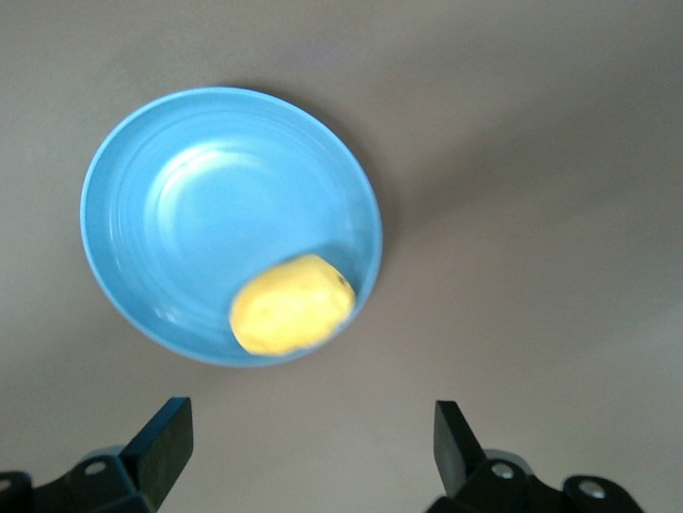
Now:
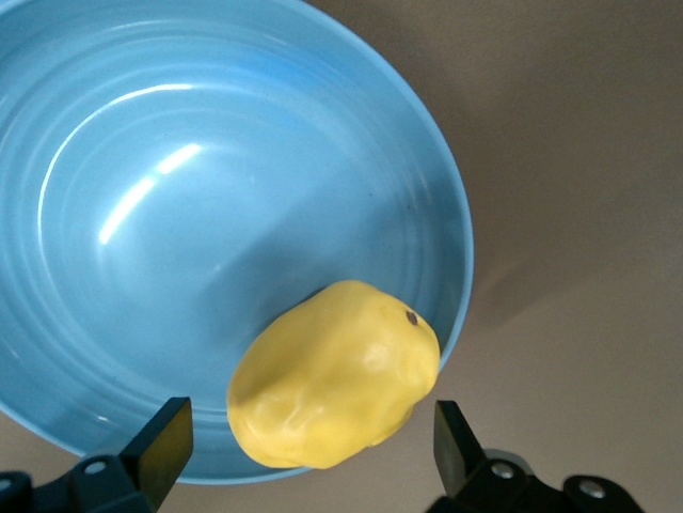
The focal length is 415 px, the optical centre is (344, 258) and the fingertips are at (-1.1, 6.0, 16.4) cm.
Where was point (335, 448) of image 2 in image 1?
[287, 341]
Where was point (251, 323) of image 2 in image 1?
[254, 267]
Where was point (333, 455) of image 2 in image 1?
[285, 344]
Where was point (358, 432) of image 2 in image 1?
[301, 332]
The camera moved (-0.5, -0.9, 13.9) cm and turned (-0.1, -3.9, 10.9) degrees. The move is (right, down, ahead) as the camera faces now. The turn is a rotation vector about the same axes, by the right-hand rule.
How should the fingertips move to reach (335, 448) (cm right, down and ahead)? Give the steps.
Match in image 1: (287, 341)
Lens distortion: small
Without the rotation = (287, 341) rotated by (0.1, 3.9, -10.9) degrees = (332, 346)
Parallax in y = 346 - 448 = -102 px
Pixels from centre = 346 - 258 = 88 px
Depth = (focal length × move down - pixels from centre × move ahead) / parallax = (415 × (-0.9) - 88 × 13.9) / (-102) = (-373.5 - 1223.2) / (-102) = -1596.7 / (-102) = 15.7 cm
Right of the camera = (x - centre x) × depth / focal length = (335 - 344) × 15.7 / 415 = -0.3 cm
Down from the camera = (y - centre y) × depth / focal length = (448 - 258) × 15.7 / 415 = 7.2 cm
Offset = (right, down, depth) - fingertips = (-0.3, 7.2, 15.7) - (-1.1, 6.0, 16.4) = (0.8, 1.2, -0.7) cm
Would closing now pinch that exact spot? maybe
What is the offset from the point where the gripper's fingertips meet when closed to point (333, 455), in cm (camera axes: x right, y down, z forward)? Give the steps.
Match in image 1: (285, 344)
Lens distortion: small
Without the rotation = (285, 344) rotated by (0.1, 3.9, -10.9) degrees = (331, 350)
Parallax in y = 350 - 455 = -105 px
Pixels from centre = 350 - 258 = 92 px
Depth = (focal length × move down - pixels from centre × move ahead) / parallax = (415 × (-0.9) - 92 × 13.9) / (-105) = (-373.5 - 1278.8) / (-105) = -1652.3 / (-105) = 15.7 cm
Right of the camera = (x - centre x) × depth / focal length = (333 - 344) × 15.7 / 415 = -0.4 cm
Down from the camera = (y - centre y) × depth / focal length = (455 - 258) × 15.7 / 415 = 7.5 cm
Offset = (right, down, depth) - fingertips = (-0.4, 7.5, 15.7) - (-1.1, 6.0, 16.4) = (0.7, 1.5, -0.7) cm
Would closing now pinch that exact spot? maybe
